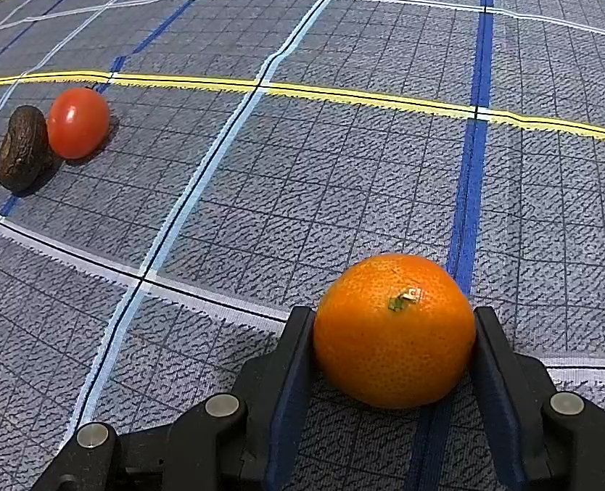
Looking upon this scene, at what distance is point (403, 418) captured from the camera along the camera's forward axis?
112 millimetres

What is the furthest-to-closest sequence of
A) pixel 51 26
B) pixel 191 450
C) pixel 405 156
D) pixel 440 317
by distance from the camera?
pixel 51 26
pixel 405 156
pixel 440 317
pixel 191 450

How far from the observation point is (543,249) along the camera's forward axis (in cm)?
13.2

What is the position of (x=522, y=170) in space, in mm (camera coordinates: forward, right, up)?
(152, 83, 28)

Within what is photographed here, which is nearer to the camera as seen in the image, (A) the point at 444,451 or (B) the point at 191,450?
(B) the point at 191,450

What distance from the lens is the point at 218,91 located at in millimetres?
210

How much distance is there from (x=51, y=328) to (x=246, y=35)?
190 millimetres

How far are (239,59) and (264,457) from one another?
0.21 metres

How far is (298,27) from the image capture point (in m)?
0.24

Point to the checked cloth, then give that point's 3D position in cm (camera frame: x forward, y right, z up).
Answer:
[538, 186], at (14.7, 8.6, 2.1)

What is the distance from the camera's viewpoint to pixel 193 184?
0.576 ft

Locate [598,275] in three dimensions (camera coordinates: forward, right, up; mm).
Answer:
(123, 96, -12)

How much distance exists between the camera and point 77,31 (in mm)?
303

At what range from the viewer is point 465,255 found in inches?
5.38

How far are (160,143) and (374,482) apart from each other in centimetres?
16.2

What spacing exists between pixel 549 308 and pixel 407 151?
0.08m

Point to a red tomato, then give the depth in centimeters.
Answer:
(79, 122), 18.2 centimeters

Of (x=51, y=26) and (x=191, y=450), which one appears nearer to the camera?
(x=191, y=450)

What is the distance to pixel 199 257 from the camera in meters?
0.15

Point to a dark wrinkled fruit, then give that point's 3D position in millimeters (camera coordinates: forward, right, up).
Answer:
(25, 148), at (175, -132, 40)
